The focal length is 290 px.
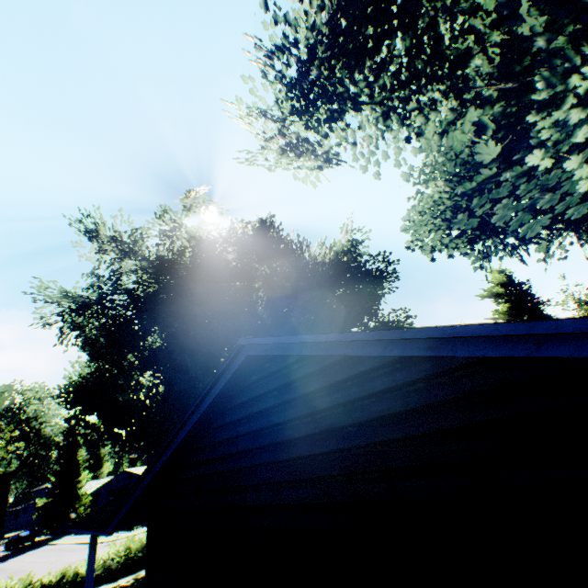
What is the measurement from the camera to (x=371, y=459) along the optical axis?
9.65 feet

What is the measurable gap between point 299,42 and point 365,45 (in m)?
2.08

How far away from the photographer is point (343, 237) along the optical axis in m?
25.1

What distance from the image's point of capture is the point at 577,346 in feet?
5.39

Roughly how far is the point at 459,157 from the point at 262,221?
1286 centimetres

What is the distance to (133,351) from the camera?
762 inches

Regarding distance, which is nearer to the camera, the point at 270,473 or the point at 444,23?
the point at 270,473

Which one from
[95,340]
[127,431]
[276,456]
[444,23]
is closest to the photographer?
[276,456]

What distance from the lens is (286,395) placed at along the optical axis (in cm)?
402

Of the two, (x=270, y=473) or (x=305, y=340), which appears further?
(x=270, y=473)

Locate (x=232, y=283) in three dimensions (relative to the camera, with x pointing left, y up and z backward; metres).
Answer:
(5.07, 0.88, -24.39)

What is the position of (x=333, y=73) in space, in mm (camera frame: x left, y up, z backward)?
(-1099, 6077, -8086)

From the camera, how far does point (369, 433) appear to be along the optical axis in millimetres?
3012

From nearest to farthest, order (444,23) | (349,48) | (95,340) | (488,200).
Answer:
(349,48)
(488,200)
(444,23)
(95,340)

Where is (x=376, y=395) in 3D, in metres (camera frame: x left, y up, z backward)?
(-0.85, -1.05, -3.04)

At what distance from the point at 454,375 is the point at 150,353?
62.4 ft

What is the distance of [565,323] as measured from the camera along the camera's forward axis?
1.63 metres

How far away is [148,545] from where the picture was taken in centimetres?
618

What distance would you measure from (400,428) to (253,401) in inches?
95.2

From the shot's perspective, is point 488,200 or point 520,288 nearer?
point 488,200

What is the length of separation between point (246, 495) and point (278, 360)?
1.97 metres

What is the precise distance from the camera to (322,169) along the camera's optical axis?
33.6ft

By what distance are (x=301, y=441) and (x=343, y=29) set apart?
10908 millimetres
